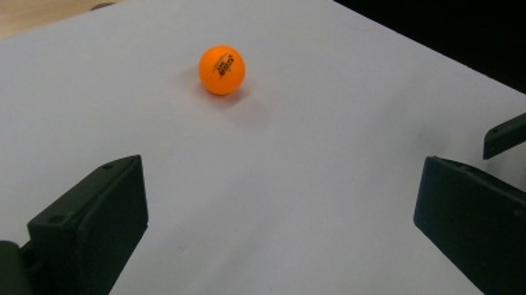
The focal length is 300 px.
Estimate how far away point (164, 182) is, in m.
0.21
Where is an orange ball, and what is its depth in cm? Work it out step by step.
Pixel: (221, 66)
Edge pixels: (221, 46), (221, 95)
Apparent span = 95 − 46 = 49 px
True span ≈ 3.9 cm
Distance from the camera = focal length × true span ÷ apparent span = 300 × 3.9 ÷ 49 = 23.9 cm
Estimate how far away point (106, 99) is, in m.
0.24
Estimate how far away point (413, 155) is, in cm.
26.7
